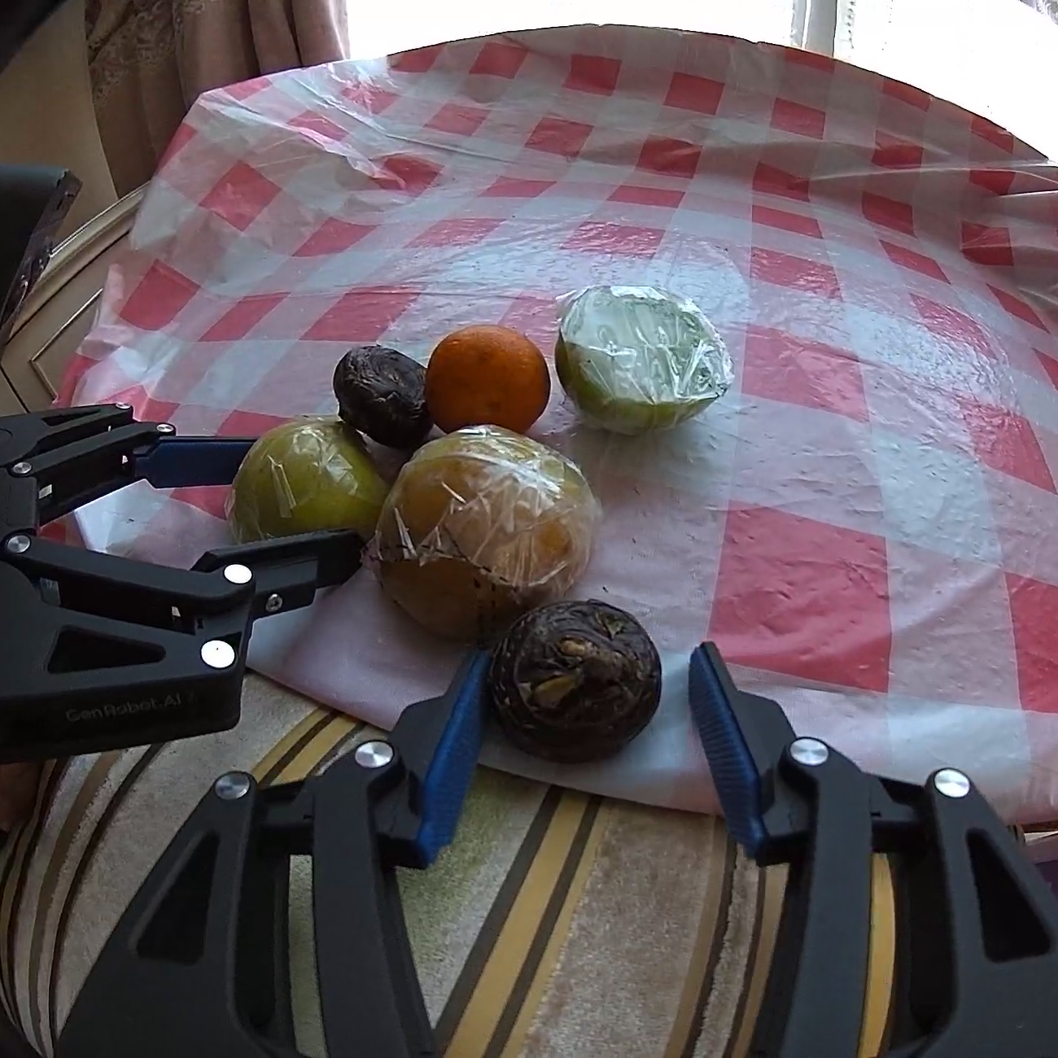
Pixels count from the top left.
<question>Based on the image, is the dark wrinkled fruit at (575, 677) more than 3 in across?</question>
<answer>no</answer>
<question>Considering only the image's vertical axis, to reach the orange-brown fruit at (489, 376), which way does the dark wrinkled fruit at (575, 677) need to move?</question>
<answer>up</answer>
